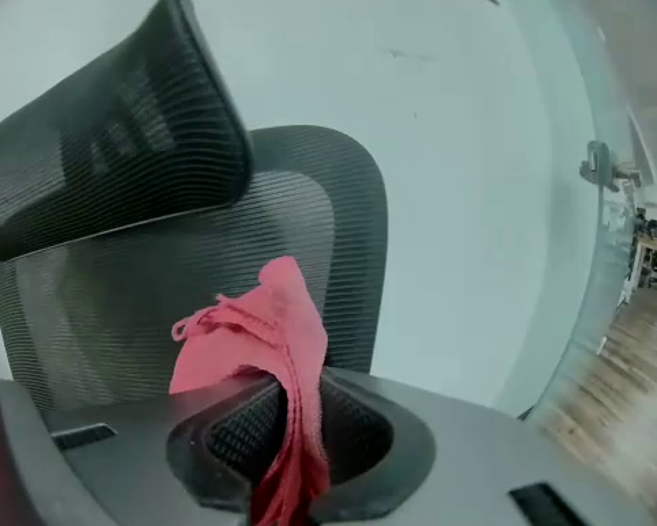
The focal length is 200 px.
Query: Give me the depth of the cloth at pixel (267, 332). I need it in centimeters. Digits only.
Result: 9.7
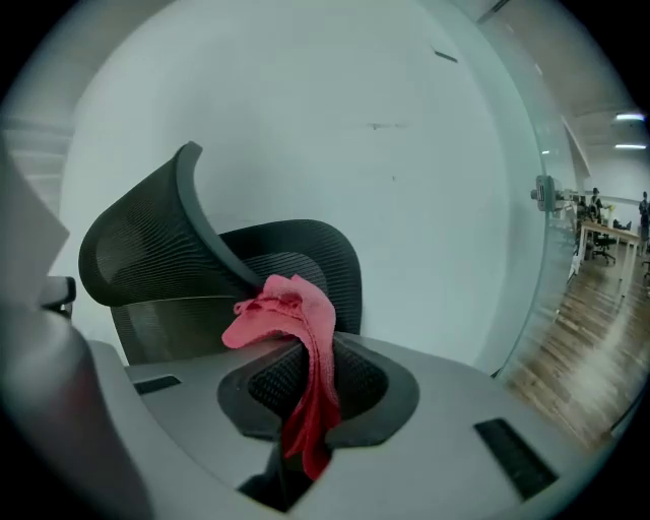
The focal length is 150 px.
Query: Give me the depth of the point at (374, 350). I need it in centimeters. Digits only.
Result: 7.3
